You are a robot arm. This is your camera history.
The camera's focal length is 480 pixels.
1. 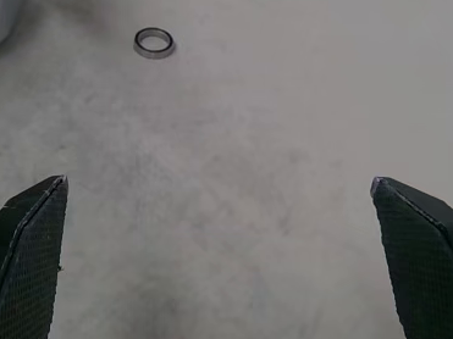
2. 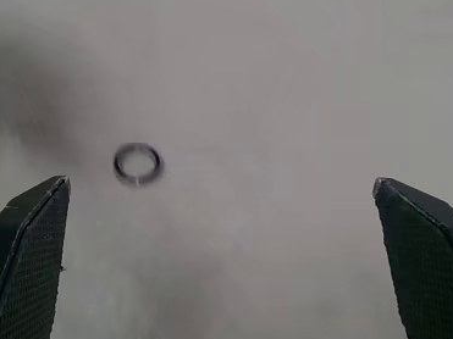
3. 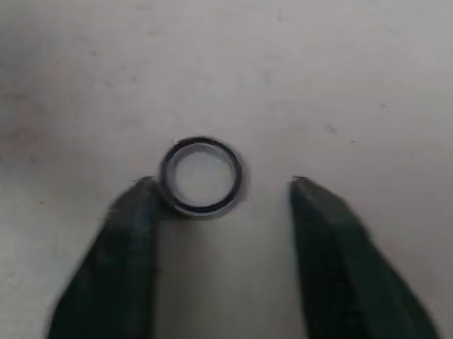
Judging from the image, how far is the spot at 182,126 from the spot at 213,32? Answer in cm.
3.0 cm

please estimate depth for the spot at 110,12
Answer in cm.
12.8 cm

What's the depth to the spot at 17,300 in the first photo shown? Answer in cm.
7.2 cm

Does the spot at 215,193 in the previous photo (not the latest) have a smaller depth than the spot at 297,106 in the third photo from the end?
yep

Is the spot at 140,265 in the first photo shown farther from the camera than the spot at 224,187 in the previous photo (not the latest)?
nope

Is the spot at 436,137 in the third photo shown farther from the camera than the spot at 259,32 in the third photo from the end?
nope

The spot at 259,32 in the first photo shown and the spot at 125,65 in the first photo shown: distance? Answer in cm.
7.4 cm

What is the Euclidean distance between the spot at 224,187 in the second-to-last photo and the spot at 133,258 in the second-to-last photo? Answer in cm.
4.6 cm

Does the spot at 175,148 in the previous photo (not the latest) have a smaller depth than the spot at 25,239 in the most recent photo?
nope

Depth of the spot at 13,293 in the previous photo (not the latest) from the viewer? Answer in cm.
6.9 cm

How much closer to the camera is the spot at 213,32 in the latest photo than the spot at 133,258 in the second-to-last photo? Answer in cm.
4.0 cm

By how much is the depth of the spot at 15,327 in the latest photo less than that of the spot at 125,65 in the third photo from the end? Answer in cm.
12.2 cm

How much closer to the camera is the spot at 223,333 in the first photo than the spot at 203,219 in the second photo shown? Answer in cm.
3.0 cm

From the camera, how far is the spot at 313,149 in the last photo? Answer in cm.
11.3 cm

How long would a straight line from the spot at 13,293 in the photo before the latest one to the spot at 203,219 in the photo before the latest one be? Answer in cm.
11.3 cm

